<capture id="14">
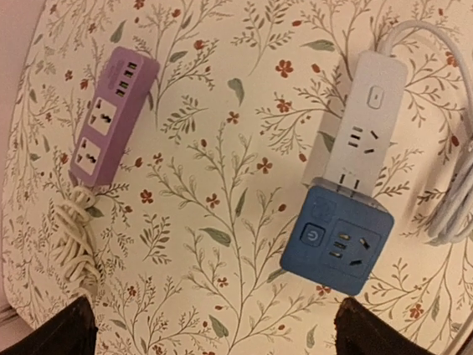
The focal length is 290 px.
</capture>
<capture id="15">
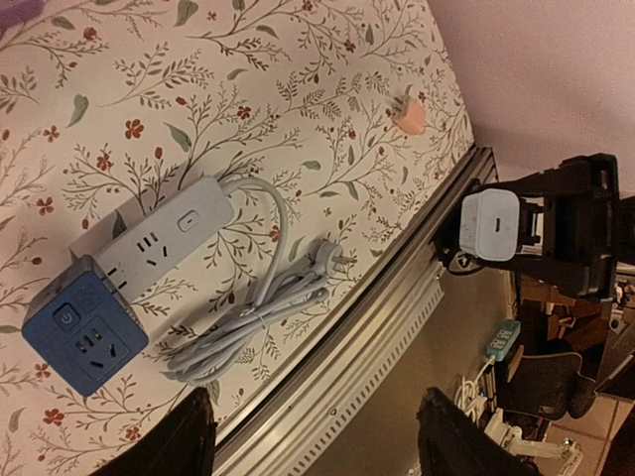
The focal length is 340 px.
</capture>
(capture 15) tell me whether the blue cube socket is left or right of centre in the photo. Left
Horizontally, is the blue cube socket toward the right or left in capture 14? Right
